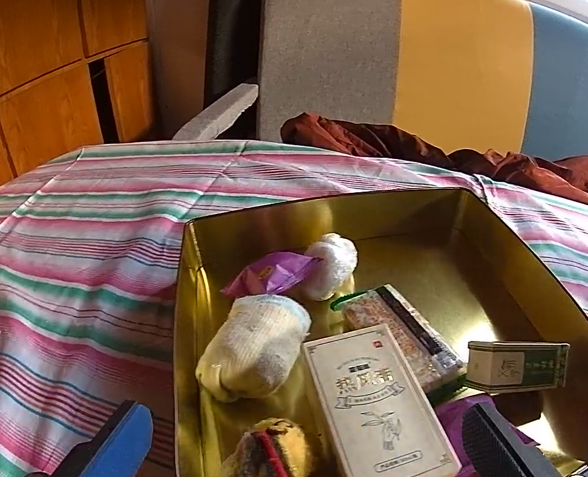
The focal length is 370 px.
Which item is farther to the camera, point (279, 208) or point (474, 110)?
point (474, 110)

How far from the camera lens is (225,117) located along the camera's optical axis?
80.0 cm

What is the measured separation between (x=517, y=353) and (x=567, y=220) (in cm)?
33.1

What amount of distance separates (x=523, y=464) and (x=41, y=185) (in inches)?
27.62

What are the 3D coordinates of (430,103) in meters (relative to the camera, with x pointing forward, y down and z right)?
(0.913, -0.375, 0.360)

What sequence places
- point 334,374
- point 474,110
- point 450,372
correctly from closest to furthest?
point 334,374
point 450,372
point 474,110

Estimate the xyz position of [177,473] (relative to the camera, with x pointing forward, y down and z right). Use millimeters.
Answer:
(137, 103, -54)

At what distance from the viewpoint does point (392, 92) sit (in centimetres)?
92.6

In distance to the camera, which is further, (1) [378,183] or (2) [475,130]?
(2) [475,130]

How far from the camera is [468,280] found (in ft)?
1.027

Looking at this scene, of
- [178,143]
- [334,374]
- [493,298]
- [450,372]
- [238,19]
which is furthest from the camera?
[238,19]

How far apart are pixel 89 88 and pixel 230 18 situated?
0.468 meters

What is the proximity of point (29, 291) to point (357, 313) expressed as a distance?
1.105ft

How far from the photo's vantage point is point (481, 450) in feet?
0.270

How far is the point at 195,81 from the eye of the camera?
4.125 ft

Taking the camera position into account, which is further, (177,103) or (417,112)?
(177,103)

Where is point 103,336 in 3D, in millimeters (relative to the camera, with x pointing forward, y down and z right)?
(273, 76, -160)

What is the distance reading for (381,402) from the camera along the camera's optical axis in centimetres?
16.3

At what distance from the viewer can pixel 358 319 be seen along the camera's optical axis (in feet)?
0.838

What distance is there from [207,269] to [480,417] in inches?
11.12

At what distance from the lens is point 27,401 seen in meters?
0.217

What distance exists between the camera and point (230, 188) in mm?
462

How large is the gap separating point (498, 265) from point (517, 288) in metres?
0.031
